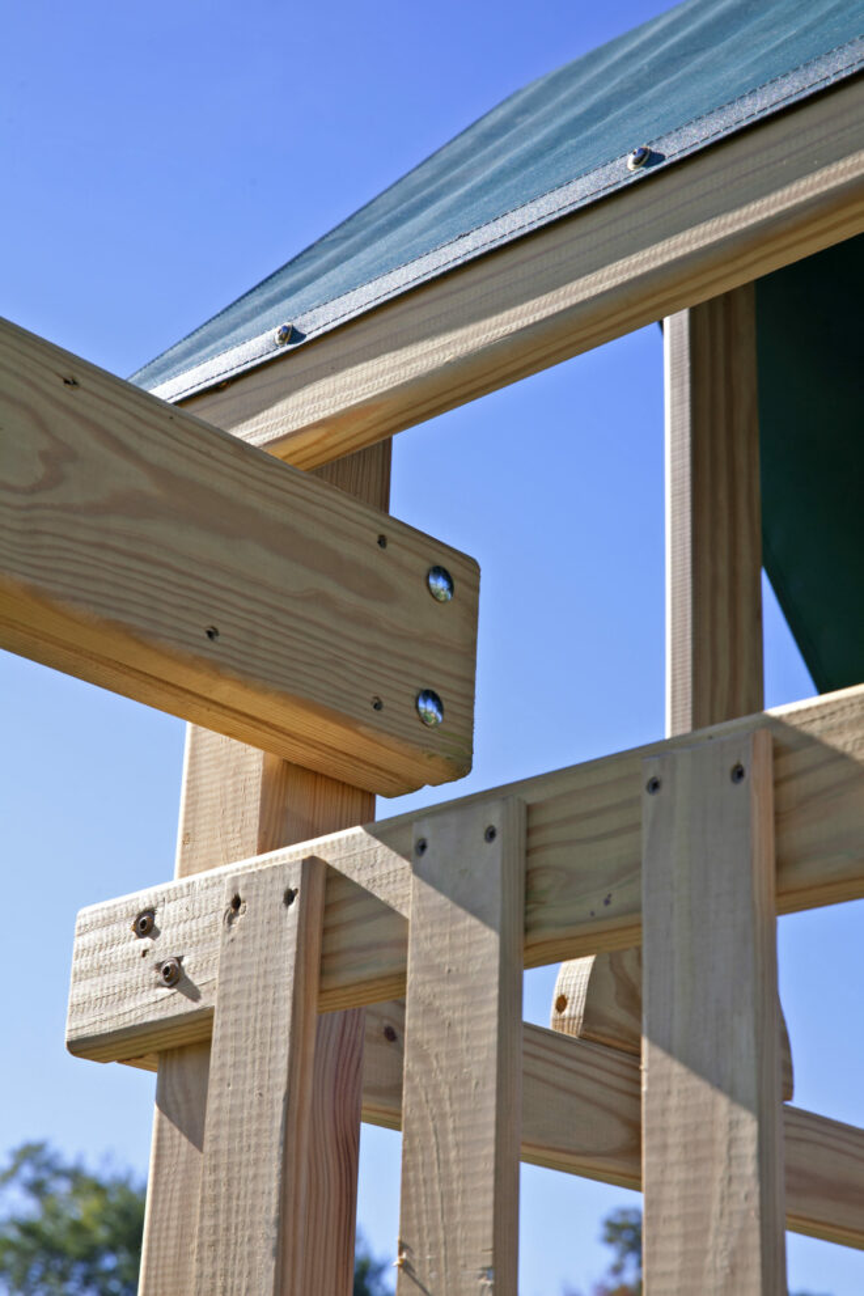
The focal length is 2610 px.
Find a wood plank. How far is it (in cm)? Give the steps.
Pixel: (711, 512)
Edges: (707, 724), (715, 300)
Apparent size = sqrt((715 - 707)^2 + (724 - 300)^2) = 424 px
Physical size: about 42.0 cm
Depth = focal length * physical size / apparent size = 2610 * 42.0 / 424 = 258.5 cm
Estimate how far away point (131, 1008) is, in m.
2.185
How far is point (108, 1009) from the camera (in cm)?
221.1
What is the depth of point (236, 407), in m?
2.315
